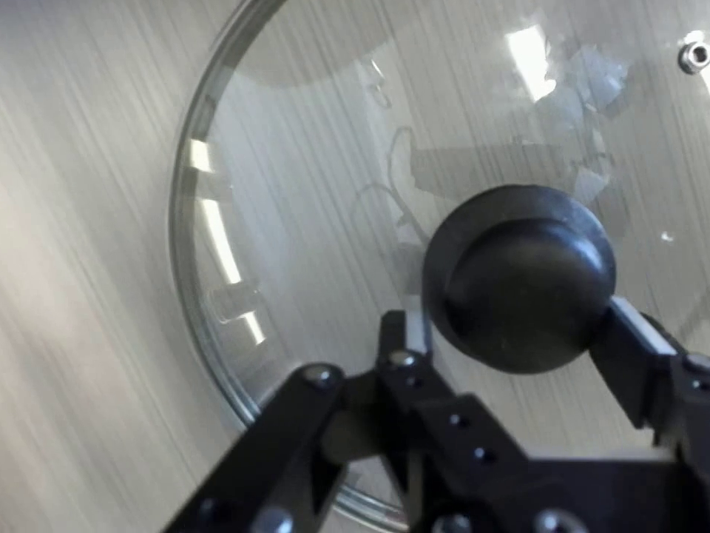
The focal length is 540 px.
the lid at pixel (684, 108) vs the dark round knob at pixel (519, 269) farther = lid
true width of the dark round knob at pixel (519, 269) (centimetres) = 5.5
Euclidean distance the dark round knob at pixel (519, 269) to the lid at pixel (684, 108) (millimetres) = 90
